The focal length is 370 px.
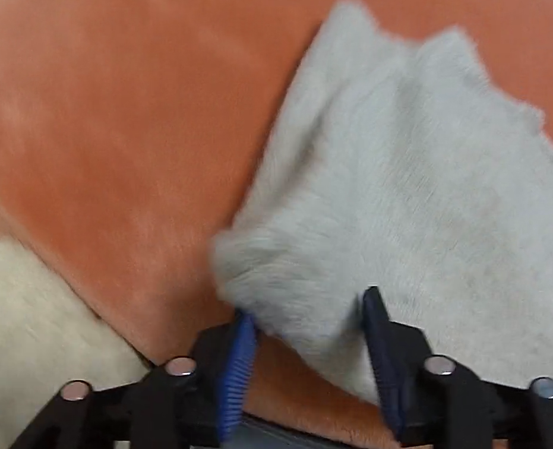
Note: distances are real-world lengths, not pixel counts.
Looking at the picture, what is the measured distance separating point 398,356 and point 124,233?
0.121 metres

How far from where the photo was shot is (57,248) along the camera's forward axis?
13.9cm

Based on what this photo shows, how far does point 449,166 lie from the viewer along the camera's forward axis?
0.193 m

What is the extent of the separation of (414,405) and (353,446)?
0.392 ft

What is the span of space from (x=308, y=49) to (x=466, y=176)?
4.76 inches

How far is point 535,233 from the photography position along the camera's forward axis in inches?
8.64

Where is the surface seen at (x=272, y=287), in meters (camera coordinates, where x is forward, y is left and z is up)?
(0.121, 0.001, -0.021)

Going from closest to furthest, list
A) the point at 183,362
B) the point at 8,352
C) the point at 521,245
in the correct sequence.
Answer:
the point at 183,362 < the point at 8,352 < the point at 521,245

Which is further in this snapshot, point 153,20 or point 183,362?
point 153,20

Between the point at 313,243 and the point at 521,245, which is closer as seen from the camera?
the point at 313,243

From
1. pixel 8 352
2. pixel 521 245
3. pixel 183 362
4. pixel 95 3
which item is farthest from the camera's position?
pixel 521 245

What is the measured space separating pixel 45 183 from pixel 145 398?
0.121m

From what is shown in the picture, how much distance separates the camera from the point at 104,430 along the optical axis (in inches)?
2.66

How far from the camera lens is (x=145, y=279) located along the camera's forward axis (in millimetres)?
148

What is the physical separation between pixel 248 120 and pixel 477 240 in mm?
146

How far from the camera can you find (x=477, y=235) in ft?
0.628

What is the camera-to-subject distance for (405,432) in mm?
64

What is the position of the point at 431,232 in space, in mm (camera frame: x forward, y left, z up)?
(180, -81, -5)

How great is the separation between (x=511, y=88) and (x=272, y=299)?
13.71 inches

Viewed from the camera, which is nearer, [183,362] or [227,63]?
[183,362]

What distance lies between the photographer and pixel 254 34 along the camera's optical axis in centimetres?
20.8

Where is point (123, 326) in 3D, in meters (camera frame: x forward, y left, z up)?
(0.140, 0.064, -0.043)

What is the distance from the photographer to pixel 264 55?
20.5 cm
